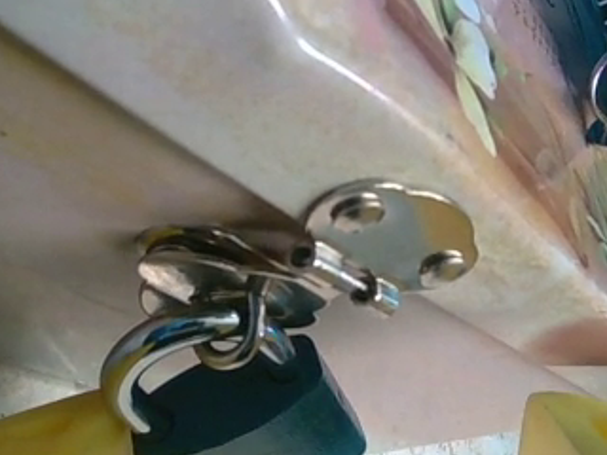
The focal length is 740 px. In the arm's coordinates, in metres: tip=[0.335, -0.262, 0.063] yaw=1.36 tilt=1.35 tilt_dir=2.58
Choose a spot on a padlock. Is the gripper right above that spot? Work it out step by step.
Padlock: pixel (243, 438)
Going straight down, the gripper lands at: (332, 429)
Offset right in the picture: about -0.015 m
Offset up in the picture: about -0.005 m
Picture right, in the arm's axes = (cos(yaw), sin(yaw)) = (cos(1.36), sin(1.36)) = (0.209, 0.978)
Picture up, in the arm's axes = (-sin(yaw), cos(yaw)) = (-0.978, 0.209)
Move = offset right * picture right + offset up * picture up = -0.015 * (0.209, 0.978) + (-0.005) * (-0.978, 0.209) = (0.002, -0.016) m
New position = tip + move = (0.335, -0.262) + (0.002, -0.016) = (0.337, -0.278) m
Length of the move = sqrt(0.002^2 + (-0.016)^2) = 0.016 m
Lined up (within 0.02 m)? 0.016 < 0.02, so yes
